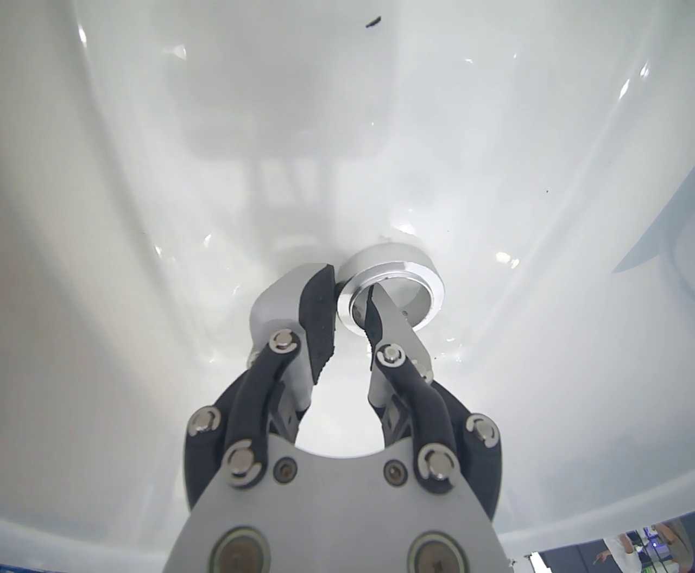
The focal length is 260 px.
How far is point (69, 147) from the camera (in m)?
0.08
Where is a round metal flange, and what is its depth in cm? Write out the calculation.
Pixel: (416, 301)
Edges: (338, 293), (442, 282)
Size in the image = sqrt((442 - 338)^2 + (293 - 282)^2) = 105 px
Actual size: about 4.7 cm
Depth = focal length * actual size / size in the image = 260 * 4.7 / 105 = 11.6 cm
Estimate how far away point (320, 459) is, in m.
0.06
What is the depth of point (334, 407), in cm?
19.8
